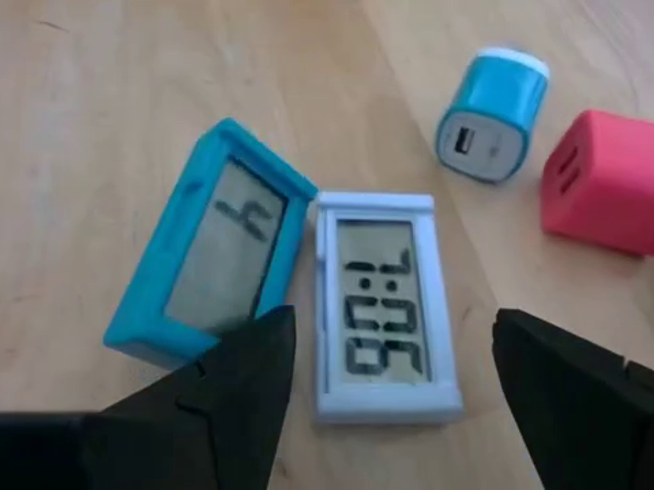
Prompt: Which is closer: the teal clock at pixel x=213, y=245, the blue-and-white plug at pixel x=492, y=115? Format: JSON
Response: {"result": "teal clock"}

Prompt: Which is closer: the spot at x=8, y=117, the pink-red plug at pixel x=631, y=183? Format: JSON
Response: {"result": "pink-red plug at pixel x=631, y=183"}

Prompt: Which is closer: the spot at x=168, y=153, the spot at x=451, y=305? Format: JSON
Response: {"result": "spot at x=451, y=305"}

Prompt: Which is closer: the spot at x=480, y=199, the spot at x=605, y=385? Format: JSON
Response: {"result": "spot at x=605, y=385"}

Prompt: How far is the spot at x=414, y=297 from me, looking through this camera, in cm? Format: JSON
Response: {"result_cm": 11.5}

